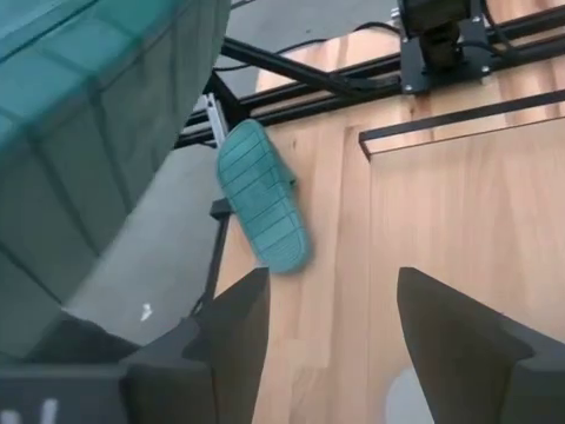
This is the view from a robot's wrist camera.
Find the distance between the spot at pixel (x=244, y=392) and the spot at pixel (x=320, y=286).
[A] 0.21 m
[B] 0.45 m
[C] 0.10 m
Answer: [B]
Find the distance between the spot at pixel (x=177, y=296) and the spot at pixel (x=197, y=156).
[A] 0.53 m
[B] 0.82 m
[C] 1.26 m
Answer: [B]
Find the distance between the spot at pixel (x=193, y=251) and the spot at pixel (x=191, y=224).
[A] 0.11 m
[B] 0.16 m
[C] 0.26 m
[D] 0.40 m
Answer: [B]
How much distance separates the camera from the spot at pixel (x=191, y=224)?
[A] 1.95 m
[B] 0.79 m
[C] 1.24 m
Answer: [A]
